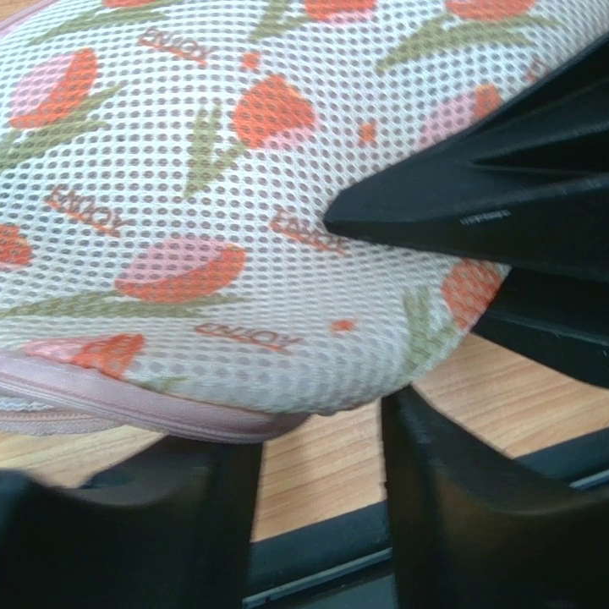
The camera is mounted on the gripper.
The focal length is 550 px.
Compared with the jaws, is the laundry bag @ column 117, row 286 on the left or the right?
left

